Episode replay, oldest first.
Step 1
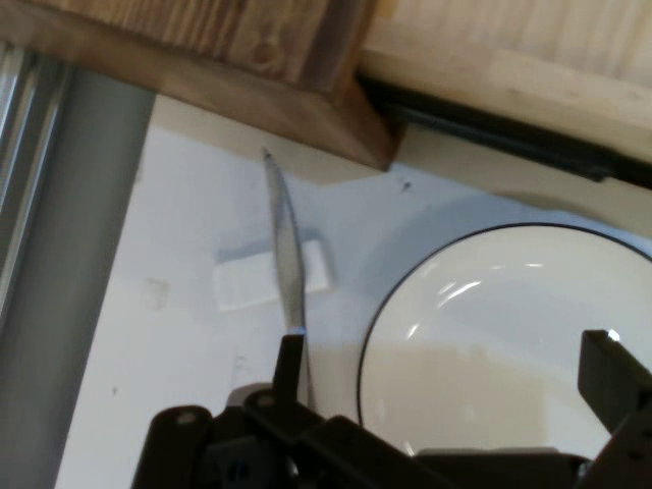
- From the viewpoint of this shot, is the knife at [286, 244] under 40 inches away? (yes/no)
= Yes
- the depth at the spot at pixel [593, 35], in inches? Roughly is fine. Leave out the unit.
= 13
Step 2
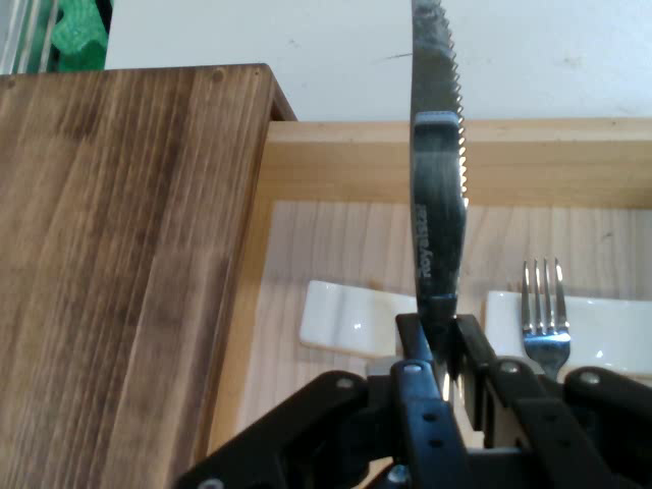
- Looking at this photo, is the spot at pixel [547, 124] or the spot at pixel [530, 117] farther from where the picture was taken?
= spot at pixel [530, 117]
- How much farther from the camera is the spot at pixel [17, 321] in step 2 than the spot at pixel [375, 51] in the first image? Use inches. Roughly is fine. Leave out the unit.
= 4
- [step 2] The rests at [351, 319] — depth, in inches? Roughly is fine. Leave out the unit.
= 16
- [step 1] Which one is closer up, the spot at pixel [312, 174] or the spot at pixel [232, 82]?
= spot at pixel [232, 82]
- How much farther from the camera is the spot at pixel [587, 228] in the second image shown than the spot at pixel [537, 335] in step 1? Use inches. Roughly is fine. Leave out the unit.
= 3
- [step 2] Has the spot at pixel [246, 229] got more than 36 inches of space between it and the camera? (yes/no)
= No
